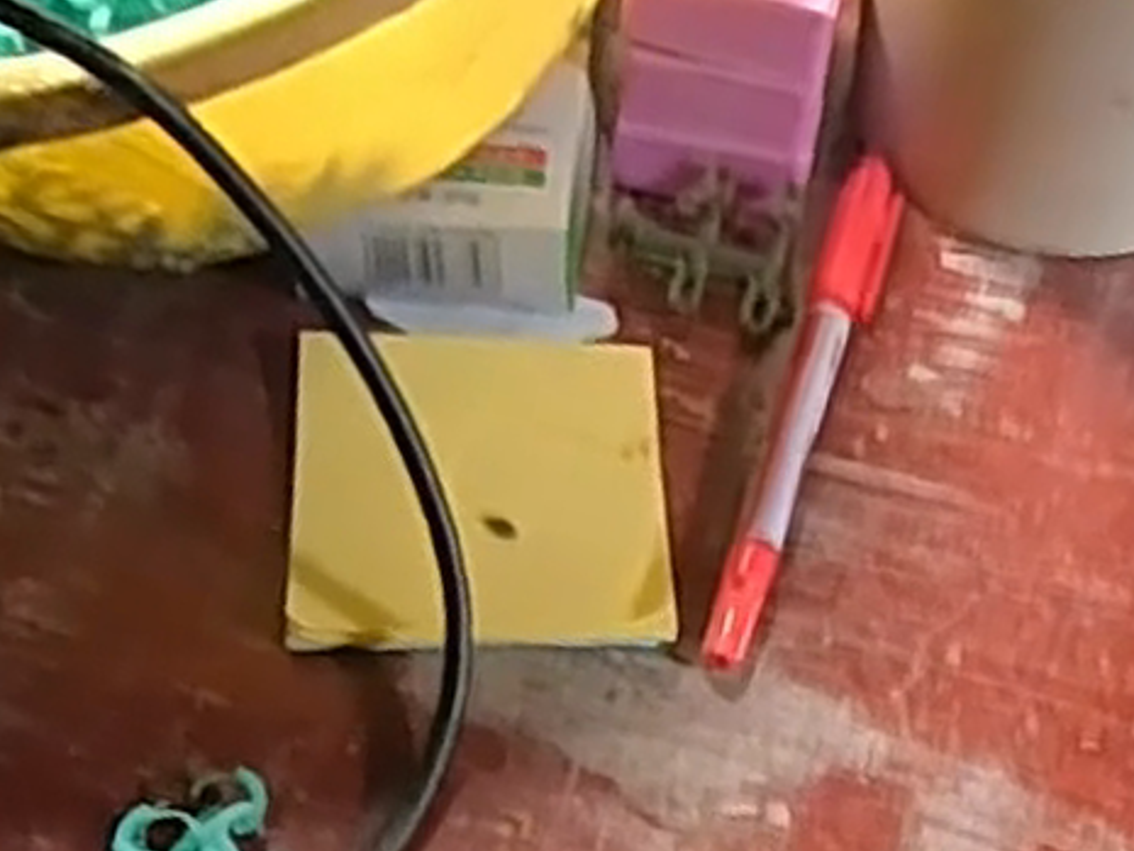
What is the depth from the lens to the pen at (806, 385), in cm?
37.8
